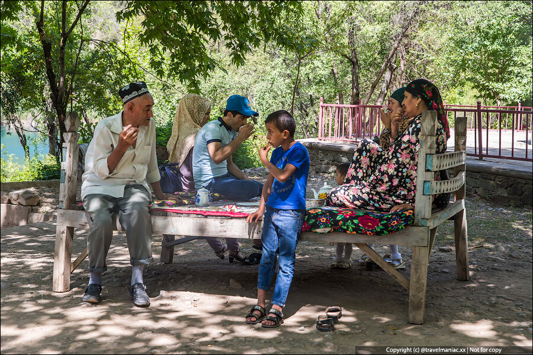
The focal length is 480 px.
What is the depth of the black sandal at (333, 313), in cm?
335.7
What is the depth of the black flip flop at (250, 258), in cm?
486.3
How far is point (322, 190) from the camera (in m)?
4.31
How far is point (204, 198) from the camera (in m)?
4.09
